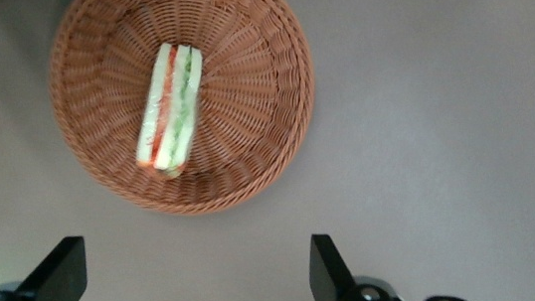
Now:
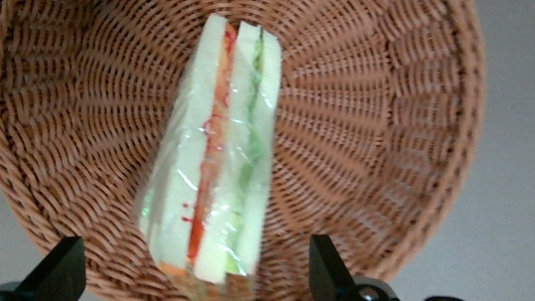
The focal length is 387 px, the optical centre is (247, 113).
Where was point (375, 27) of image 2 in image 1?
[259, 34]
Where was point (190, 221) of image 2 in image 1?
[150, 145]
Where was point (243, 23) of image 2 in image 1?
[180, 46]
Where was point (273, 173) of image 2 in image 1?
[214, 125]
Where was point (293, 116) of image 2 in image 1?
[219, 92]
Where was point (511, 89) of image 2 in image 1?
[351, 58]
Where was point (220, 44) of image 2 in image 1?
[167, 59]
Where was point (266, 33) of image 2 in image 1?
[193, 49]
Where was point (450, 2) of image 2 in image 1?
[283, 19]
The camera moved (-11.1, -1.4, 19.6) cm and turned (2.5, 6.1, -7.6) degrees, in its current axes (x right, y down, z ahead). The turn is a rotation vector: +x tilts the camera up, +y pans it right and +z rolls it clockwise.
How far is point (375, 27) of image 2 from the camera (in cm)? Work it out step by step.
Same point in image 1: (259, 34)
Lens distortion: small
Without the rotation = (259, 34) rotated by (-2.5, -6.1, 7.6) degrees = (227, 51)
Disparity in x = 227 − 375 = -148 px
Pixels from centre = 227 − 247 = -20 px
Depth = (focal length × move right − pixels from centre × move ahead) ÷ disparity = (387 × (-11.1) − (-20) × 19.6) ÷ (-148) = (-4295.7 − (-392)) ÷ (-148) = -3903.7 ÷ (-148) = 26.4 cm
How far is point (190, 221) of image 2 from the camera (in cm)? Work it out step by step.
Same point in image 1: (150, 145)
Lens distortion: small
Without the rotation = (150, 145) rotated by (-2.5, -6.1, 7.6) degrees = (100, 147)
Disparity in x = 100 − 190 = -90 px
Pixels from centre = 100 − 247 = -147 px
Depth = (focal length × move right − pixels from centre × move ahead) ÷ disparity = (387 × (-11.1) − (-147) × 19.6) ÷ (-90) = (-4295.7 − (-2881.2)) ÷ (-90) = -1414.5 ÷ (-90) = 15.7 cm
